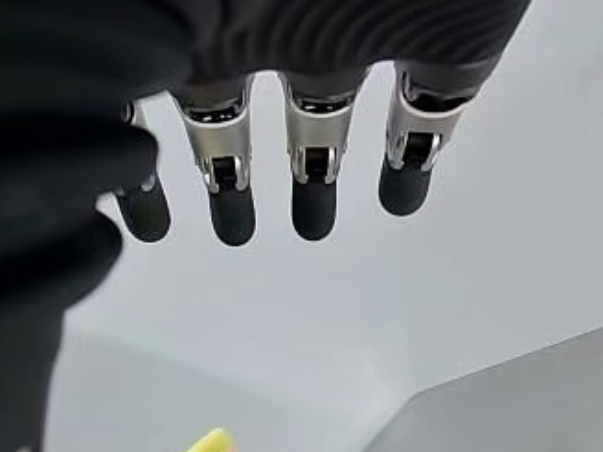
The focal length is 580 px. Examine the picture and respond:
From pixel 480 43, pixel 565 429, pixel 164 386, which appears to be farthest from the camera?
pixel 164 386

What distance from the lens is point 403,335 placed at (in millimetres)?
886

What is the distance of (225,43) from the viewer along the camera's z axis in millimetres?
76

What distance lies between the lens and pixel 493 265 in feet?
3.163

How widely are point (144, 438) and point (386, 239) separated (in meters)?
0.472

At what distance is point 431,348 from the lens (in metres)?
0.890

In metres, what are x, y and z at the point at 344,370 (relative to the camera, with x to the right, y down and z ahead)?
(0.064, 0.212, 0.842)

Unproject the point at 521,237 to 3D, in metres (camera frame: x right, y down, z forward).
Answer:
(0.360, 0.023, 0.990)

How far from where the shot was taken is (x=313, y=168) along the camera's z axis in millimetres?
158

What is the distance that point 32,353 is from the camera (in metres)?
0.058

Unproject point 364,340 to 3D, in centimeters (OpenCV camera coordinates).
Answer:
(9.6, 17.3, 86.7)

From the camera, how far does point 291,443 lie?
0.779 metres

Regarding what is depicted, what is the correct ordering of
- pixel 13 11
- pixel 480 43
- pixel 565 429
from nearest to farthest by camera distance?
pixel 13 11
pixel 480 43
pixel 565 429

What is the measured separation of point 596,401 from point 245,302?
0.465 metres

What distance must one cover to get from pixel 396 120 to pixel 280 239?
0.750 meters

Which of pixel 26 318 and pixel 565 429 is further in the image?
pixel 565 429

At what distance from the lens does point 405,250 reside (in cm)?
93.6

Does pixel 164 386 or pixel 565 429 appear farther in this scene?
pixel 164 386

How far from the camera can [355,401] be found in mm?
828

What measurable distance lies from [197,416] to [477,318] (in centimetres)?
46.2

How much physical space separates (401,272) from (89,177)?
0.885 meters

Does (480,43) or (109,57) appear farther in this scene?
(480,43)

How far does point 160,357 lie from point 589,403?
51.4cm
